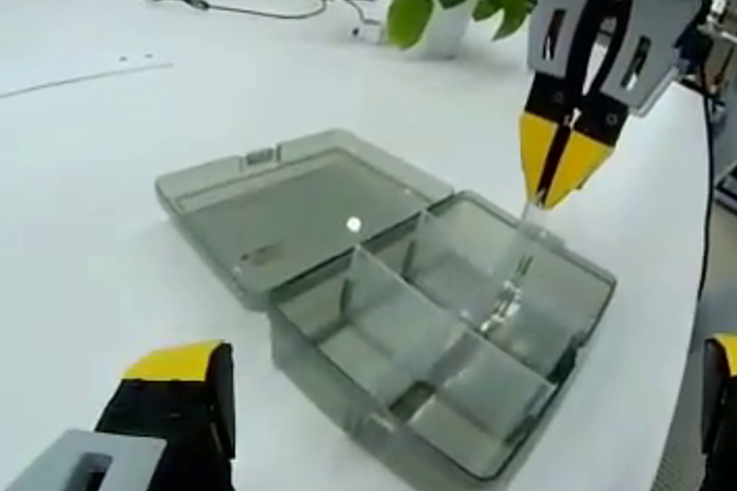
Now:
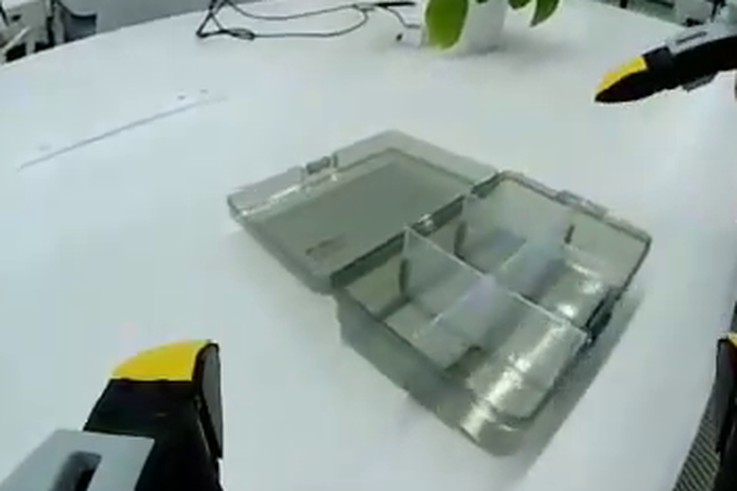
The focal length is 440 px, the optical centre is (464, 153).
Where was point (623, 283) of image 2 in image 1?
[588, 329]
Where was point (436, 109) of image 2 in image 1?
[387, 111]
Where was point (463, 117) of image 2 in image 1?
[415, 124]
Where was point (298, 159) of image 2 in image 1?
[238, 147]
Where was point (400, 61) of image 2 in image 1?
[354, 56]
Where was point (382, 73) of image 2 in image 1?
[334, 66]
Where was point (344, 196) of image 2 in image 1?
[283, 195]
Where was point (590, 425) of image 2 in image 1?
[544, 476]
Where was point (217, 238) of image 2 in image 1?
[141, 226]
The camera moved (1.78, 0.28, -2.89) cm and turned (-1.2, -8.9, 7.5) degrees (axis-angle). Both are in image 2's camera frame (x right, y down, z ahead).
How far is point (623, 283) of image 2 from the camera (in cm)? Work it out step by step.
Same point in image 1: (588, 329)
Lens distortion: too large to triangulate
Estimated depth ≈ 21.7 cm
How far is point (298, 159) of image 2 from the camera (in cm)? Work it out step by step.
Same point in image 1: (238, 147)
Lens distortion: too large to triangulate
Estimated depth ≈ 37.8 cm
